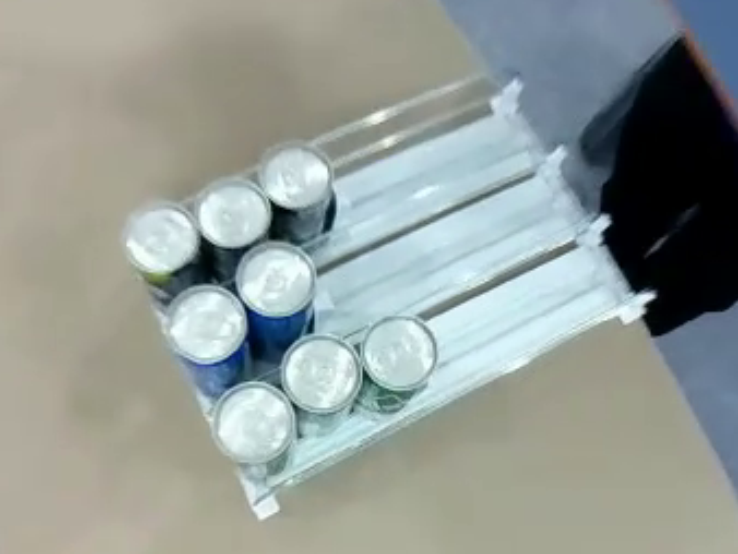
Operator: Depth check: which is nearer the camera, the point at (188, 99) or the point at (75, 537)?
a: the point at (188, 99)
b: the point at (75, 537)
Robot: b
Operator: the depth at the point at (153, 365)?
a: 63 cm
b: 98 cm
Robot: a
Operator: For this image, determine the depth of the point at (400, 343).
a: 109 cm
b: 51 cm
Robot: b
Operator: How far away from the viewer does the point at (361, 269) sit?
a: 16 cm
b: 8 cm
c: 32 cm
d: 67 cm
Robot: d
